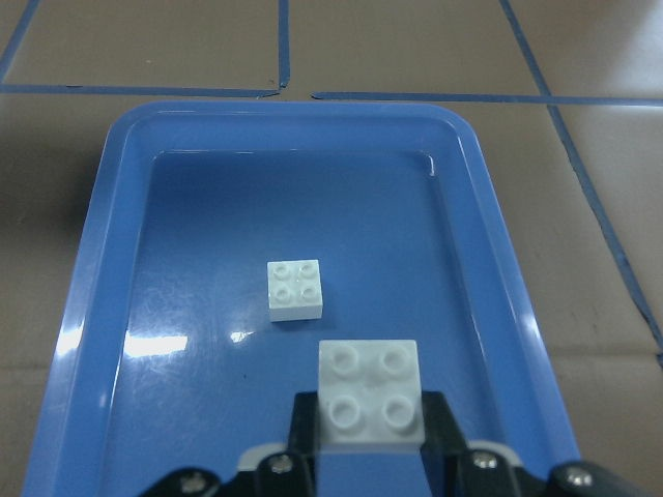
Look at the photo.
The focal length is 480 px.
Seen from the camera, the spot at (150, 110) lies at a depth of 348 mm.
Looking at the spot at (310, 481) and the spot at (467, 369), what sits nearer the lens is the spot at (310, 481).
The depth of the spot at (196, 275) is 312 mm.
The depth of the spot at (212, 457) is 254 mm.
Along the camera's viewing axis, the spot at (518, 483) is 105 mm out.
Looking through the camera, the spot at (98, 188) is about 307 mm away.
